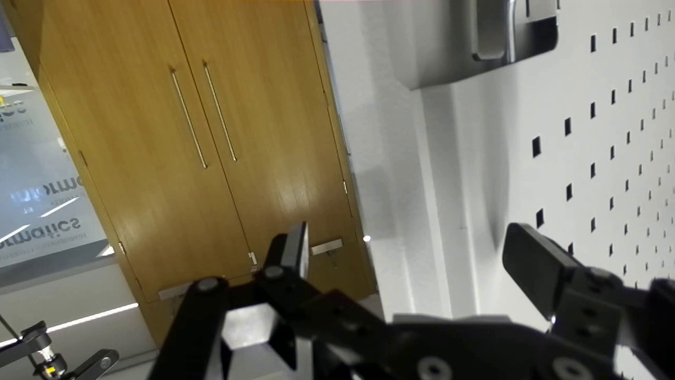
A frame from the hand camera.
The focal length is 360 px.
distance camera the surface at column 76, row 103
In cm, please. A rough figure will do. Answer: It's about 228 centimetres away.
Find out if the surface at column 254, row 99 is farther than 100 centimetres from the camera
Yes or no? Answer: Yes
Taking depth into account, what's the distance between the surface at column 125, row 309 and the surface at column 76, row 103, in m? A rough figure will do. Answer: Close to 1.51 metres.
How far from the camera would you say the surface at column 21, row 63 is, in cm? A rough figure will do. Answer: About 224 centimetres.
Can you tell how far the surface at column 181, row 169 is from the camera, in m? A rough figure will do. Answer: Maybe 2.42 metres.
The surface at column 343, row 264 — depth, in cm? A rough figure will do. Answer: That's 274 centimetres.
